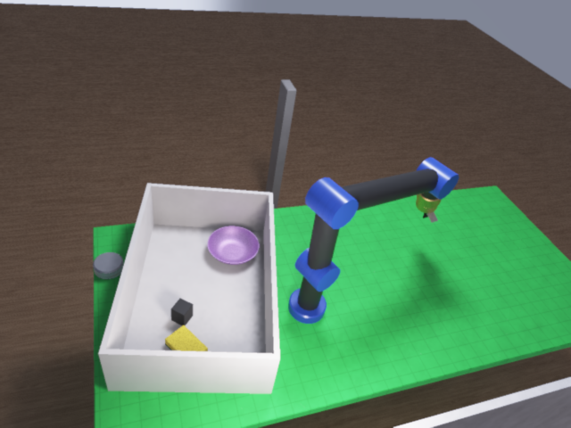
How far off is the bowl located at x=233, y=245 from whoever took this picture, in feet? Round it.

5

At what distance from the camera does the can located at x=108, y=265 appear, in feet? Round it.

4

The sponge located at x=185, y=341 and point x=180, y=193: which of them is farther from the lens?

point x=180, y=193

From where the camera is, is point x=271, y=196 the more distant one compared to point x=373, y=192? Return a boolean.

True

Give an estimate of the distance between the can located at x=108, y=265 and the sponge located at x=185, y=341. Give it in feet. Round it.

1

how much behind point x=176, y=335 is point x=386, y=266
Give it in feet. Round it.

1

